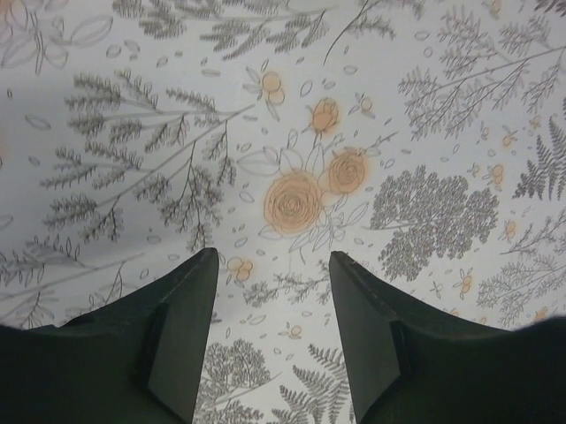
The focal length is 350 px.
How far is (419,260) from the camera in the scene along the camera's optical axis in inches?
10.64

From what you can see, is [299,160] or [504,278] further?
[504,278]

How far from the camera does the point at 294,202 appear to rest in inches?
8.49

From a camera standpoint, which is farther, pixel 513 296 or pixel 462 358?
pixel 513 296

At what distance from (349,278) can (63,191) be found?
5.61 inches

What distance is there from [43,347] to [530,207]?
364 mm

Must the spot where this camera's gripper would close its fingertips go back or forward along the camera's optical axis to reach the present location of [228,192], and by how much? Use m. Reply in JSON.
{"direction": "forward", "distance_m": 0.048}

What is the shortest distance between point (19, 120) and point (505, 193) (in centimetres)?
33.4

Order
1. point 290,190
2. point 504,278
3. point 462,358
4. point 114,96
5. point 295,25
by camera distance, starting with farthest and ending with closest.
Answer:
1. point 504,278
2. point 290,190
3. point 295,25
4. point 114,96
5. point 462,358

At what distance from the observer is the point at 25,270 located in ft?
0.559

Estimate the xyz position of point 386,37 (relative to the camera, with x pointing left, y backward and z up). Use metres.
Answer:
(-0.067, -0.207, 0.107)

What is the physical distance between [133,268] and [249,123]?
0.337 feet

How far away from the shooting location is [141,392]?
68 mm

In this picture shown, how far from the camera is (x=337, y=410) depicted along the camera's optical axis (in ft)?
0.930

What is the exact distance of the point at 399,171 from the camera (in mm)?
239

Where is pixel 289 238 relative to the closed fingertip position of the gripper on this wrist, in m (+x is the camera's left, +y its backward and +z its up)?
(-0.010, -0.072, 0.003)

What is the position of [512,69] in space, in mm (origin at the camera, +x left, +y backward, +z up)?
(-173, -251, 107)

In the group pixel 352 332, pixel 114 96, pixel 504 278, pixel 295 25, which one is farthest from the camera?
pixel 504 278

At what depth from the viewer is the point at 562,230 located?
1.090 feet

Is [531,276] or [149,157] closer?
[149,157]

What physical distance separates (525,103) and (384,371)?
28.2 centimetres

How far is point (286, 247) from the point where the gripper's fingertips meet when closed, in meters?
0.073

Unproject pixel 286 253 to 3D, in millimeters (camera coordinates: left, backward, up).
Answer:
(-6, -223, -24)

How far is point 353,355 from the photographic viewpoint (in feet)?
0.351

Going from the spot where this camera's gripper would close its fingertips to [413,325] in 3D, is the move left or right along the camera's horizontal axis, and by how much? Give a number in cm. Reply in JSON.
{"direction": "right", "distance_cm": 2.9}

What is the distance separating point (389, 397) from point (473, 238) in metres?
0.256

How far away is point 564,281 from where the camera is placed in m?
0.358
